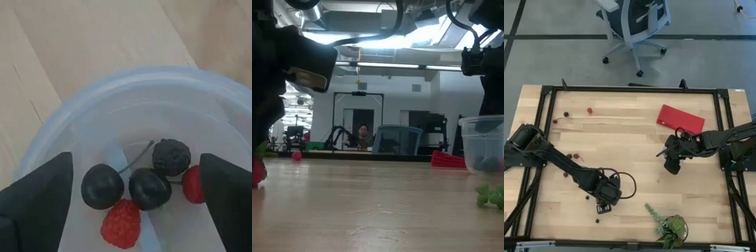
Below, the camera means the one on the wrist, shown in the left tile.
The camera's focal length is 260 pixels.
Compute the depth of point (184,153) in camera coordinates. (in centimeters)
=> 15.3 cm
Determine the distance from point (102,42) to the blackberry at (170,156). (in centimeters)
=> 9.2 cm
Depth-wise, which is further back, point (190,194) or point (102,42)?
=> Point (102,42)
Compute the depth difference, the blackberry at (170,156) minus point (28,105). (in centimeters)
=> -2.6 cm
